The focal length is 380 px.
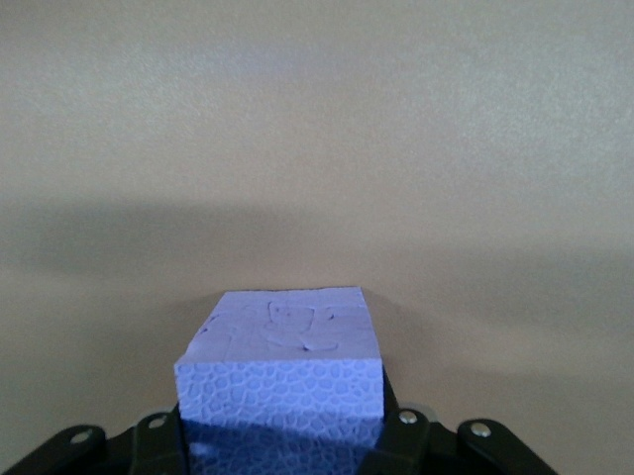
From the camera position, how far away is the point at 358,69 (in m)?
0.15

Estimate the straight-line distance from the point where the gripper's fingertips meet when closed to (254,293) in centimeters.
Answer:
4.0

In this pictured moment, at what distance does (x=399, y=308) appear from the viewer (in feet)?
0.55

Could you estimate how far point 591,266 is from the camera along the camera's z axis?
159mm

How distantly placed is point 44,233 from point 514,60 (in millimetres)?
210

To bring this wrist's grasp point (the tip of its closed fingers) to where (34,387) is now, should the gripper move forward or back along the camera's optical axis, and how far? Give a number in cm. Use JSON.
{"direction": "forward", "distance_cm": 1.9}

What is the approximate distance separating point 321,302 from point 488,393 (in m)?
0.09

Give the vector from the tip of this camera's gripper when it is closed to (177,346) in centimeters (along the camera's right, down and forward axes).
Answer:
(-5.4, -1.1, 1.0)

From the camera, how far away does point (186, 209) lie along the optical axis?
0.535 ft

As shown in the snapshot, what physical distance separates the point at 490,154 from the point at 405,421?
0.351 ft

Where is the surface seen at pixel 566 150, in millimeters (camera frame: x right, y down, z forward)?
(99, -35, 152)

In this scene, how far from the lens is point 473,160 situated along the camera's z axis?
15.5cm

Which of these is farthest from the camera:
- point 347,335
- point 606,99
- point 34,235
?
point 34,235

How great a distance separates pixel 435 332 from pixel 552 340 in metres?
0.05

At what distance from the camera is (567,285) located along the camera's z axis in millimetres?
161

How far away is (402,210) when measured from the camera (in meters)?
0.16

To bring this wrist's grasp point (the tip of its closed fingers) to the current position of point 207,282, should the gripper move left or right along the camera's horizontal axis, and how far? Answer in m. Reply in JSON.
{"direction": "left", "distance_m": 0.038}

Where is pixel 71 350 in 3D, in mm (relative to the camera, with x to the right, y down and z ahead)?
(-116, 52, 178)

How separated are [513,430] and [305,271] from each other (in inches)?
4.72

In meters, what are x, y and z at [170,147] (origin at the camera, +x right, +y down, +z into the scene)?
(-0.062, -0.038, 0.159)

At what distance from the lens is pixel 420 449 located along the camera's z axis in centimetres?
9.6

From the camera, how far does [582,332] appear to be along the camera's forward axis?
0.16m

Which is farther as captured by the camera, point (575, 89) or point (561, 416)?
point (561, 416)

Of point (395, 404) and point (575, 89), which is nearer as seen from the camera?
point (395, 404)

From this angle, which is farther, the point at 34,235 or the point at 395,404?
the point at 34,235

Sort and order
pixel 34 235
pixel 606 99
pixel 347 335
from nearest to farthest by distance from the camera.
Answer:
pixel 347 335, pixel 606 99, pixel 34 235

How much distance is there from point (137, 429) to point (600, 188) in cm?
18.8
